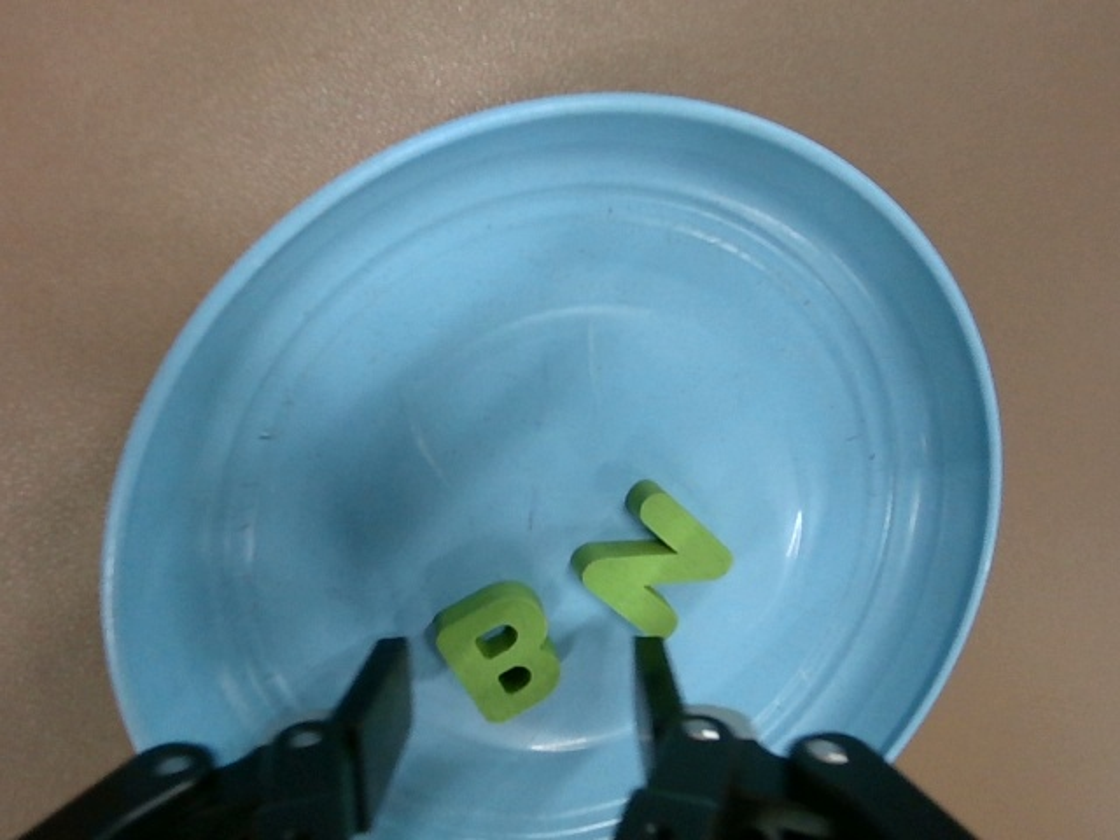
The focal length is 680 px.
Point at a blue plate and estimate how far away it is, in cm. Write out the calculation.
Location: (350, 350)
Opposite edges: (119, 467), (1001, 467)
Size in the image = 1001 - 119 = 882 px
Actual size ~ 18.8 cm
Distance from the camera = focal length * actual size / size in the image = 680 * 18.8 / 882 = 14.5 cm
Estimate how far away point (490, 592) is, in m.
0.159
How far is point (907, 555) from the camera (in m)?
0.180
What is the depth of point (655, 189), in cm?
14.1
